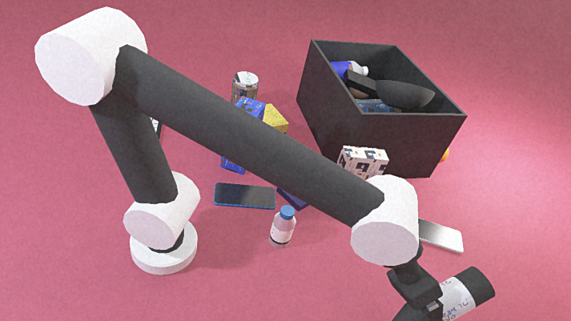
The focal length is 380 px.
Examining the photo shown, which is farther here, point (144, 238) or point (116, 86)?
point (144, 238)

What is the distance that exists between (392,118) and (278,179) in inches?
18.60

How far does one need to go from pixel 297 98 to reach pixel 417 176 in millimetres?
466

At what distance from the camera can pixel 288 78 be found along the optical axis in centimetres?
142.5

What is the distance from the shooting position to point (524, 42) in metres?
2.285

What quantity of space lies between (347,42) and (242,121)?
0.783m

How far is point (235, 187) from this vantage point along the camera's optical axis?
0.930 meters

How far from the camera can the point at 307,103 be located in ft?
3.967

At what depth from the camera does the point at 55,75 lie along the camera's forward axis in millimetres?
489

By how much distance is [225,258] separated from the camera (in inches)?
30.72

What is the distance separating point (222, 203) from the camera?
882 mm

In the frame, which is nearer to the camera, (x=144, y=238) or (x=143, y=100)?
(x=143, y=100)

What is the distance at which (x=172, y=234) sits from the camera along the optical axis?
2.100 feet

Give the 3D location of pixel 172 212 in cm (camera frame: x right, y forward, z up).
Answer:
(-19.6, 64.5, -9.0)

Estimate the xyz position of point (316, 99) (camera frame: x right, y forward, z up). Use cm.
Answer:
(9.2, 114.2, 18.2)

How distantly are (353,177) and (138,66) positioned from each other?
13.75 inches
